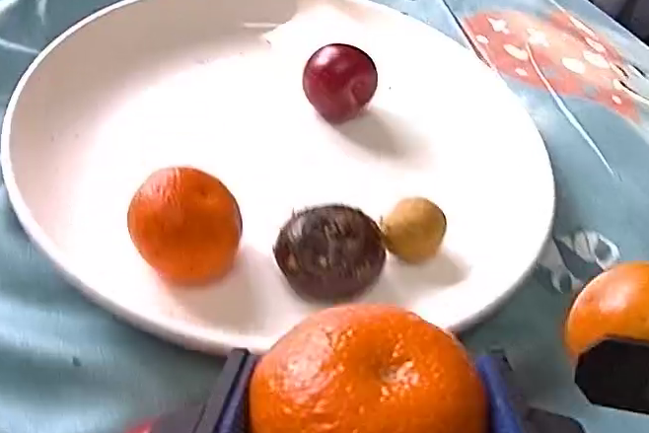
deeper object, the white plate vs the small tan fruit at pixel (415,228): the small tan fruit
distant one of the dark wrinkled fruit at pixel (331,251), the red plum: the red plum
distance between the large bumpy mandarin at pixel (366,421) and the red plum at pixel (338,83): 23.0 centimetres
